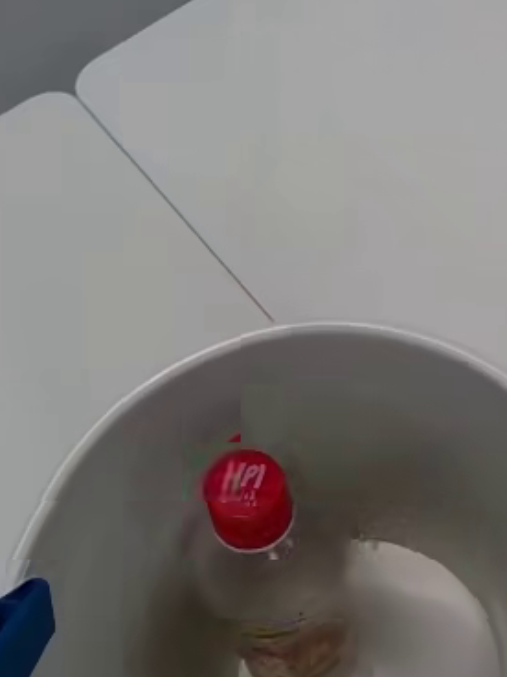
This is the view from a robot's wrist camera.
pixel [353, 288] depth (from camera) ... 54.3 cm
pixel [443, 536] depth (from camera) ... 37.4 cm
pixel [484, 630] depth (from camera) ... 38.3 cm
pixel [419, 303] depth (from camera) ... 52.3 cm
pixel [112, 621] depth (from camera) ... 28.9 cm
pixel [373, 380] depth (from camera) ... 28.6 cm
